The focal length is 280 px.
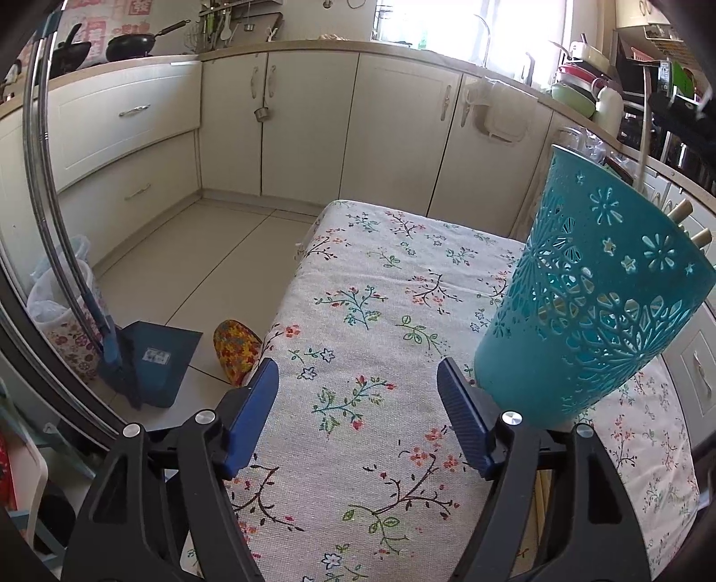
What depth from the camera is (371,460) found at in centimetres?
12.6

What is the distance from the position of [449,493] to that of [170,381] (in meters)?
0.64

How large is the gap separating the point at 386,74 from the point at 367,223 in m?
0.81

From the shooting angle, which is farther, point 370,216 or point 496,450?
point 370,216

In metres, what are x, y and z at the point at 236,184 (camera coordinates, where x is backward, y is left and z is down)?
(-1.146, 0.569, -0.502)

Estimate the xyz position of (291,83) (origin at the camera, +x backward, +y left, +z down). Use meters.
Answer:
(-0.809, 0.245, -0.787)

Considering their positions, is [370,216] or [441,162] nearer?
[370,216]

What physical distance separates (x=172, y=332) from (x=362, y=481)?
2.346ft

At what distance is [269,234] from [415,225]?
0.85m

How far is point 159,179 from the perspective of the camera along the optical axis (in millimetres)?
878

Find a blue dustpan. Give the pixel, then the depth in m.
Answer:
(157, 358), 0.544 m

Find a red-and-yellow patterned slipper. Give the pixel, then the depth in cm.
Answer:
[235, 349], 51.8 cm

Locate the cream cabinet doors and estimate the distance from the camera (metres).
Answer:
(309,121), 0.907 metres

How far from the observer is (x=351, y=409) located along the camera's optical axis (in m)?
0.15

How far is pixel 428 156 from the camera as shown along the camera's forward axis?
2.975ft

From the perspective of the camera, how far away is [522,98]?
1.888 ft

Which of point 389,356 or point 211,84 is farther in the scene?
point 211,84

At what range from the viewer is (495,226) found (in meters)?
1.00

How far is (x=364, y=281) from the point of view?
0.23 meters

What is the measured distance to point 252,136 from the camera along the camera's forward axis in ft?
3.19
